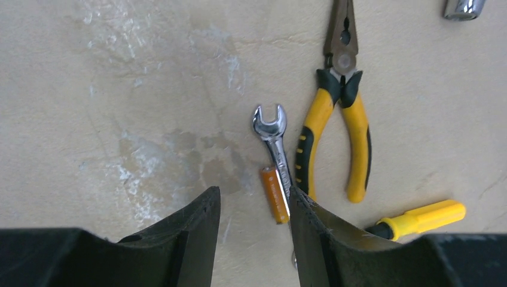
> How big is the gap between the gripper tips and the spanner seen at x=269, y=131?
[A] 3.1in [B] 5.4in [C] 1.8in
C
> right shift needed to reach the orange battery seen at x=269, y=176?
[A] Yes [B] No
A
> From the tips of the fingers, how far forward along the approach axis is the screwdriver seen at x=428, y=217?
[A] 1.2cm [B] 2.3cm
B
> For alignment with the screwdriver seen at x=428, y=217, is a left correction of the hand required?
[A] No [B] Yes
A
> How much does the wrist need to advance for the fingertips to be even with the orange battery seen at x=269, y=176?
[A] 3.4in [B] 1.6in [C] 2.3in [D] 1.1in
D
